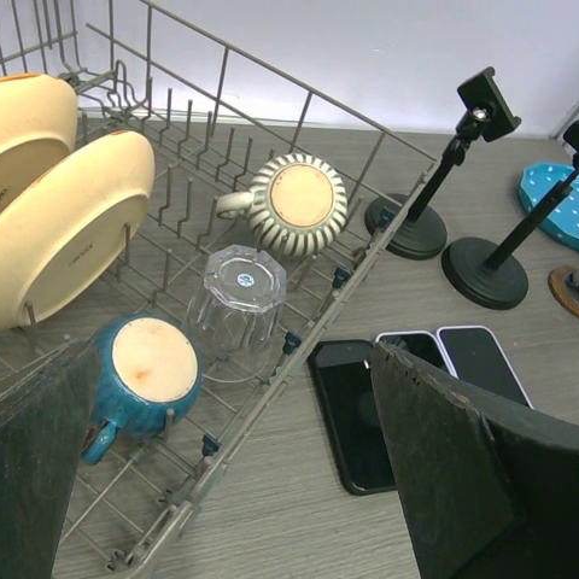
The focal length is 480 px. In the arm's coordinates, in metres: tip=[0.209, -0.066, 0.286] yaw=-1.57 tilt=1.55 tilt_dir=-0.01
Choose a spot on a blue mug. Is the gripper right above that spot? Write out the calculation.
Blue mug: pixel (151, 376)
Going straight down, the gripper lands at: (171, 534)
Offset right in the picture ≈ -0.028 m
Offset up in the picture ≈ 0.070 m
Picture right, in the arm's axes = (cos(yaw), sin(yaw)) = (cos(-1.57), sin(-1.57)) = (0.001, -1.000)
Picture up, in the arm's axes = (-sin(yaw), cos(yaw)) = (1.000, 0.001)
Move = offset right · picture right + offset up · picture up = -0.028 · (0.001, -1.000) + 0.070 · (1.000, 0.001) = (0.070, 0.028) m
Goal = tip + move = (0.209, -0.066) + (0.070, 0.028) = (0.279, -0.038) m
Distance to move = √(0.070² + 0.028²) = 0.075 m
Lined up (within 0.02 m)? 0.075 ≥ 0.02, so no
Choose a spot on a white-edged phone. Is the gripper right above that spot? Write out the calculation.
White-edged phone: pixel (475, 355)
Going straight down, the gripper lands at: (171, 534)
Offset right in the picture ≈ 0.312 m
Offset up in the picture ≈ 0.183 m
Picture right, in the arm's axes = (cos(yaw), sin(yaw)) = (cos(-1.57), sin(-1.57)) = (0.001, -1.000)
Picture up, in the arm's axes = (-sin(yaw), cos(yaw)) = (1.000, 0.001)
Move = offset right · picture right + offset up · picture up = 0.312 · (0.001, -1.000) + 0.183 · (1.000, 0.001) = (0.183, -0.312) m
Goal = tip + move = (0.209, -0.066) + (0.183, -0.312) = (0.392, -0.378) m
Distance to move = √(0.183² + (-0.312)²) = 0.362 m
Lined up (within 0.02 m)? 0.362 ≥ 0.02, so no
